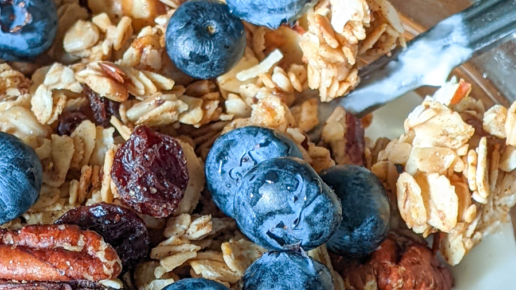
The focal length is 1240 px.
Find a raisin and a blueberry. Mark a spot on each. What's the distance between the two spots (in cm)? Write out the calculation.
Raisin: pixel (151, 172), depth ≈ 18.2 cm
Blueberry: pixel (285, 205), depth ≈ 17.2 cm
Difference across the image ≈ 2.0 cm
Depth difference = 18.2 − 17.2 = 1.0 cm
Total distance = √(difference across the image² + depth difference²) = √(2.0² + 1.0²) = 2.2 cm
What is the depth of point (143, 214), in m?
0.18
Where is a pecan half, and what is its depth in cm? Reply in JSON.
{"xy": [20, 279], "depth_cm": 17.9}
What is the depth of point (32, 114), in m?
0.19
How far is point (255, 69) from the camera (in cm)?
19.9
